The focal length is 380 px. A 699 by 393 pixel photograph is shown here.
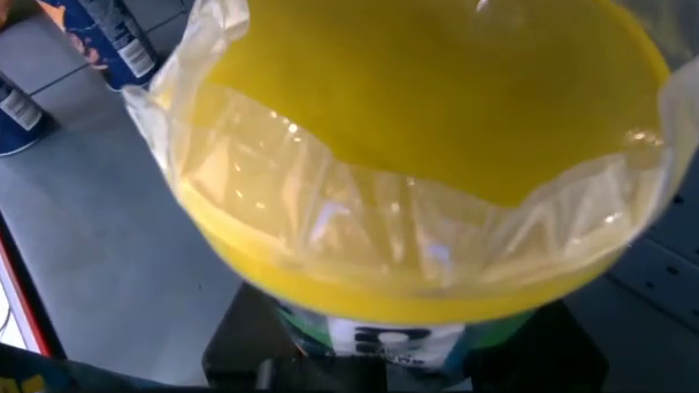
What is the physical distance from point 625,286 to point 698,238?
65mm

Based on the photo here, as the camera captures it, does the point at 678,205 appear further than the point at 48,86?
No

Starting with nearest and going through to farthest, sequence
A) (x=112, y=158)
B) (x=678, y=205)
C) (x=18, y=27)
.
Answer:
(x=678, y=205) → (x=112, y=158) → (x=18, y=27)

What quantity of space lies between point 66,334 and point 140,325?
0.055 m

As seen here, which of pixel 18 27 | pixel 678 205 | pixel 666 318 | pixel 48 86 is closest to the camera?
pixel 678 205

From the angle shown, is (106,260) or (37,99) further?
(37,99)

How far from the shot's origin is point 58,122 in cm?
39.5

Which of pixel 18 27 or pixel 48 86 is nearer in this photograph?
pixel 48 86

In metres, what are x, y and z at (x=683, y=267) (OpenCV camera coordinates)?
(0.183, 0.039, 0.206)

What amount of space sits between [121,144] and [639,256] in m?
0.427

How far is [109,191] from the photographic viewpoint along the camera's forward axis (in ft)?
1.094

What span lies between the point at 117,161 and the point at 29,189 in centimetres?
8.3

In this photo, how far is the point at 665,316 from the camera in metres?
0.233

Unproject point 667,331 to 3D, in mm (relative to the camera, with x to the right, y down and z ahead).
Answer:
(193, 82, 229)

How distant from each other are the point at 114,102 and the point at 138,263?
0.689ft

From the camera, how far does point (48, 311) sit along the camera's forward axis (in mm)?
275

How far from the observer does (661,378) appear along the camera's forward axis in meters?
0.216

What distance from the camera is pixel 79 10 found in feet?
1.089

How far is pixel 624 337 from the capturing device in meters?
0.229

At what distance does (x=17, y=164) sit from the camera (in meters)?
0.367

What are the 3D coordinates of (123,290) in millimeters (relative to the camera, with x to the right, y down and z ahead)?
(-166, 69, 277)

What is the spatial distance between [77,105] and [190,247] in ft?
0.820

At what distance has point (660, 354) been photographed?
222 millimetres
